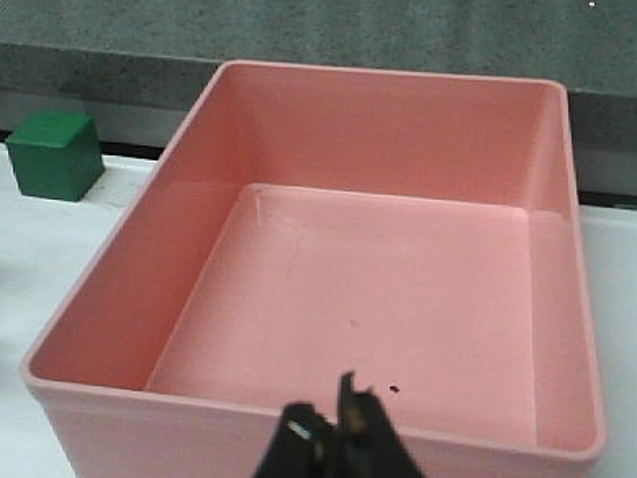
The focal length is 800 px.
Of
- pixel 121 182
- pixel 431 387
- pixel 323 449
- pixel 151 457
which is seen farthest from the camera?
pixel 121 182

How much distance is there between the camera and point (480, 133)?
0.564 m

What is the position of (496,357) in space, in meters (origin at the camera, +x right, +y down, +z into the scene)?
(0.105, 0.070, 0.474)

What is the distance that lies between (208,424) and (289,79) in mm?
303

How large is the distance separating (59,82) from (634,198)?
45.4cm

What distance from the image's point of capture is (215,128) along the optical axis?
0.547m

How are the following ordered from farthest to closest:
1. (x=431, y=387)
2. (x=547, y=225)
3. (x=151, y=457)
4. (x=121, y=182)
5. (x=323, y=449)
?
(x=121, y=182)
(x=547, y=225)
(x=431, y=387)
(x=151, y=457)
(x=323, y=449)

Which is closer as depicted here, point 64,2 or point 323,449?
point 323,449

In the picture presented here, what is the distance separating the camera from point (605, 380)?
0.467 meters

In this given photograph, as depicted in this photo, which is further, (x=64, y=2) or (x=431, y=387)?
(x=64, y=2)

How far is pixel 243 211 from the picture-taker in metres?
0.591

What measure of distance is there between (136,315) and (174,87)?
0.240m

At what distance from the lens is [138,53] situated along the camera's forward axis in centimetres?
60.7

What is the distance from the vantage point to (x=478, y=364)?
1.543 ft

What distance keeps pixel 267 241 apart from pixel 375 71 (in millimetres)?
139

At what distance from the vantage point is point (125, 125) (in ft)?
2.150

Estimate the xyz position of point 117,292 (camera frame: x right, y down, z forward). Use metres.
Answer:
(-0.104, 0.027, 0.416)

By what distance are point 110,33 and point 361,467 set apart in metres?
0.586

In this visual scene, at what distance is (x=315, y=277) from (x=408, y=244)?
0.074 m

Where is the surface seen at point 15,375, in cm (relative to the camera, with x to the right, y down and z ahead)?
(-17.7, 8.0, 47.3)

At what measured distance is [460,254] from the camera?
551mm

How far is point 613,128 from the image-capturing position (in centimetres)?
56.4

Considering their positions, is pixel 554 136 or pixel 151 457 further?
pixel 554 136
